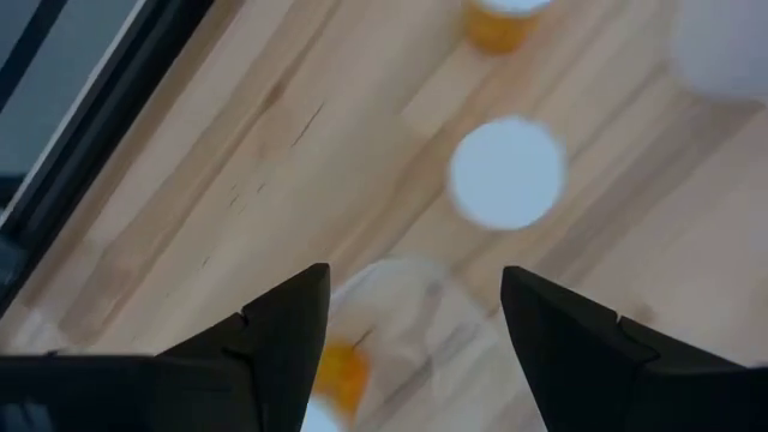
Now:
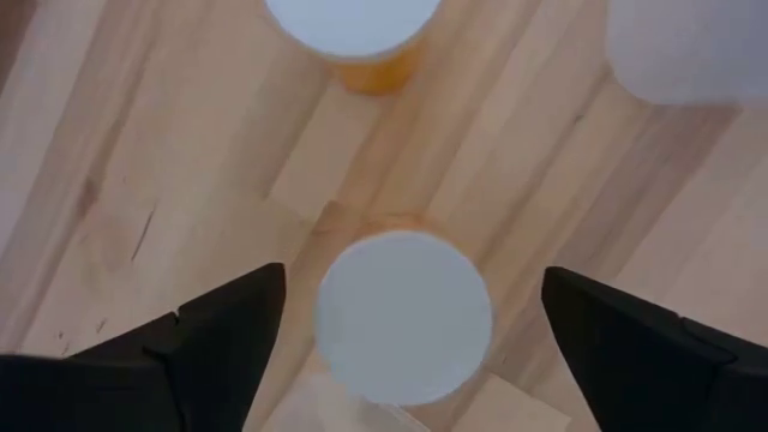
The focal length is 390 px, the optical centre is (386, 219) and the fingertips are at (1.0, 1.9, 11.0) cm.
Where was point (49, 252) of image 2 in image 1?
[239, 129]
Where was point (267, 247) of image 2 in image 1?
[389, 153]
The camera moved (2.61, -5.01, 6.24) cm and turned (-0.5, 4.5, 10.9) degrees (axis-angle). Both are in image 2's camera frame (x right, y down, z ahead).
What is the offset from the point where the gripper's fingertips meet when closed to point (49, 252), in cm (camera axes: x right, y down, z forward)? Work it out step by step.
Match in image 1: (239, 129)
Lens distortion: small
With the camera's turn undone = (239, 129) rotated by (0.5, -4.5, -10.9) degrees = (187, 156)
Parallax in x = 187 - 49 = 138 px
Pixels from centre = 187 - 386 = -199 px
Depth = (focal length * move right - pixels from centre * move ahead) / parallax = (390 * 2.61 - (-199) * 6.24) / 138 = (1017.9 - (-1241.76)) / 138 = 2259.66 / 138 = 16.4 cm
Right of the camera ~ -14.4 cm
Down from the camera ~ 1.4 cm
From the fingertips = (right, down, depth) - fingertips = (-14.4, 1.4, 16.4) - (1.0, 1.9, 11.0) = (-15.4, -0.5, 5.4) cm
Would closing now pinch that exact spot? no
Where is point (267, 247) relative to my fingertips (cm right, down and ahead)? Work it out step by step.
Match in image 1: (389, 153)
Lens distortion: small
With the camera's turn undone = (389, 153) rotated by (0.5, -4.5, -10.9) degrees = (346, 153)
Parallax in y = 153 - 247 = -94 px
Pixels from centre = 153 - 219 = -66 px
Depth = (focal length * move down - pixels from centre * move ahead) / parallax = (390 * (-5.01) - (-66) * 6.24) / (-94) = (-1953.9 - (-411.84)) / (-94) = -1542.06 / (-94) = 16.4 cm
Right of the camera = (x - centre x) * depth / focal length = (267 - 386) * 16.4 / 390 = -5.0 cm
Down from the camera = (y - centre y) * depth / focal length = (247 - 219) * 16.4 / 390 = 1.2 cm
From the fingertips = (right, down, depth) - fingertips = (-5.0, 1.2, 16.4) - (1.0, 1.9, 11.0) = (-6.0, -0.7, 5.4) cm
Would closing now pinch that exact spot? no
